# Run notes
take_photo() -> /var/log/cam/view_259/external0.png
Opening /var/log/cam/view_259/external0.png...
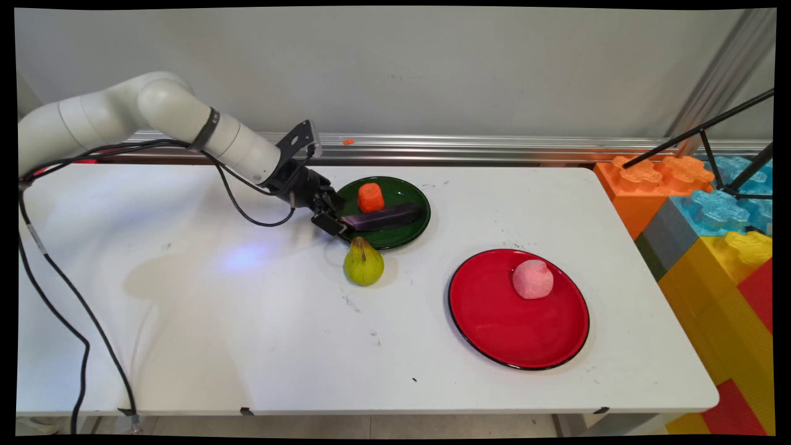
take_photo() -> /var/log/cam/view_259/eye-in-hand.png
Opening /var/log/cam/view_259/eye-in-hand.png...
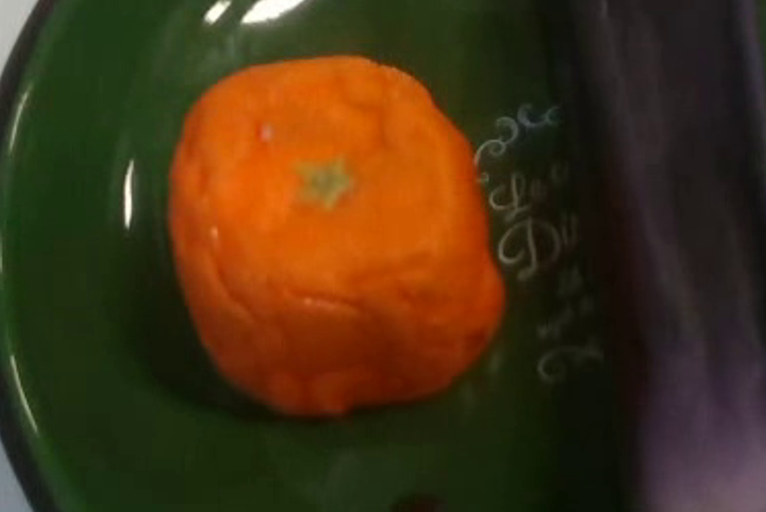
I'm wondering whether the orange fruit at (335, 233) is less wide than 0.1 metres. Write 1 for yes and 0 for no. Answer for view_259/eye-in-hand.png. 1
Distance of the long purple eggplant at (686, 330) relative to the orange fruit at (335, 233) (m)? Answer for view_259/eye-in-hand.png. 0.062 metres.
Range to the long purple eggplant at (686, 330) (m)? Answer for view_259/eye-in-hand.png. 0.214 metres.
